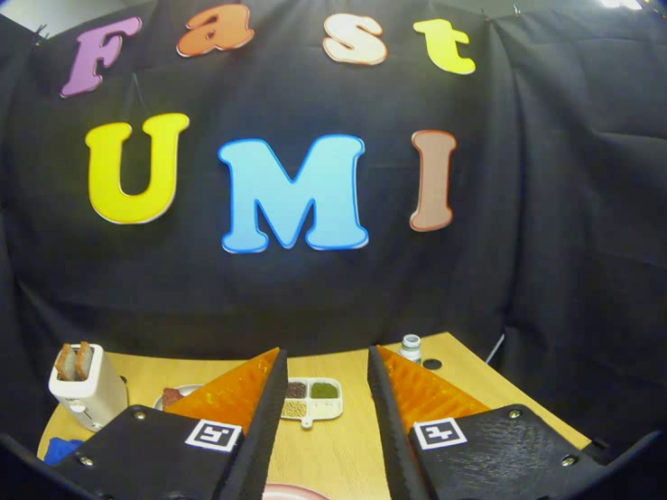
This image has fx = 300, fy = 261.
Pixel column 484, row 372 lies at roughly 69 centimeters from the camera.
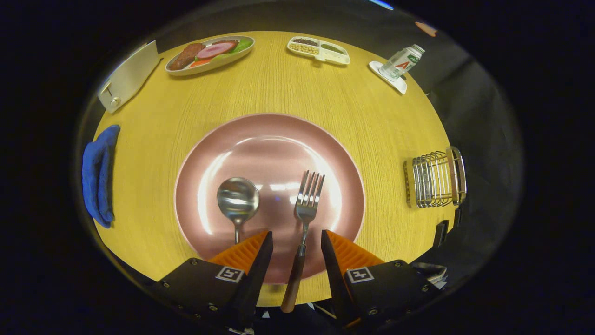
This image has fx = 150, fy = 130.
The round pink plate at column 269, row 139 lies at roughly 17 centimeters from the camera.
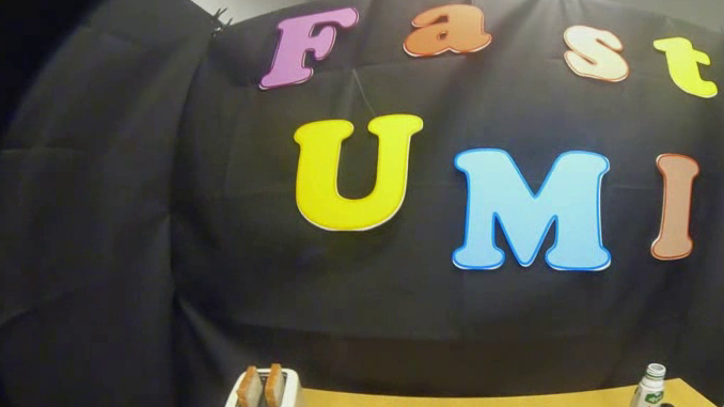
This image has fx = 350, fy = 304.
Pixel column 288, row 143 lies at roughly 88 centimeters from the camera.
